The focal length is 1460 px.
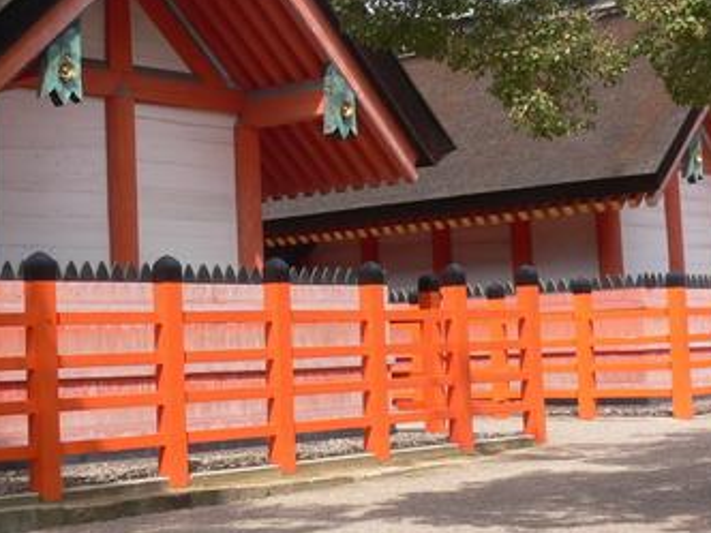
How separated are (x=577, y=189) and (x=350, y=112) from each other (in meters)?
6.38

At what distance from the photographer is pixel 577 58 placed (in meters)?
9.36

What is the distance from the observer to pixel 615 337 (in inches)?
675

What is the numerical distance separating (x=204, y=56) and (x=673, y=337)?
6.48 m

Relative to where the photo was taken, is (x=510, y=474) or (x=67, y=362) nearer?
(x=67, y=362)

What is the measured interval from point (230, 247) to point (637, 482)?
5391 millimetres

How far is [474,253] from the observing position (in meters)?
22.4

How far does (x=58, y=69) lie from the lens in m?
11.1

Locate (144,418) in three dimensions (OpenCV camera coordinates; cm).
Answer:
(-172, 124, 1187)

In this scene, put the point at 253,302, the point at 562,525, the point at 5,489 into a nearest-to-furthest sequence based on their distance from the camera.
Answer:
the point at 562,525 < the point at 5,489 < the point at 253,302

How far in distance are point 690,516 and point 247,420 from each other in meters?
4.87

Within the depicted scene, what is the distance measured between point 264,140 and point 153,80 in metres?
2.32

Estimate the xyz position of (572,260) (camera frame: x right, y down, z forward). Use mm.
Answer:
(3118, -100, 21221)

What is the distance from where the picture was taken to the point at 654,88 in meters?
20.7

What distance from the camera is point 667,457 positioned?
41.0 feet

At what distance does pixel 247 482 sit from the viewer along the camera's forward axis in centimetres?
1039

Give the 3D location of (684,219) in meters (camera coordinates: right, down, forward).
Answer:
(4.96, -0.72, 22.38)

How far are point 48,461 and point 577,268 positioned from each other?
13076mm

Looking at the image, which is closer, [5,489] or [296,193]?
[5,489]

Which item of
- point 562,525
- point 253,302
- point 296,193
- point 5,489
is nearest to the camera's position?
point 562,525

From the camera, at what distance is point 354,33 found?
1010 centimetres

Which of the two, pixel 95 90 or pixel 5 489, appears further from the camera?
pixel 95 90

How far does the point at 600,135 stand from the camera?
65.7 ft
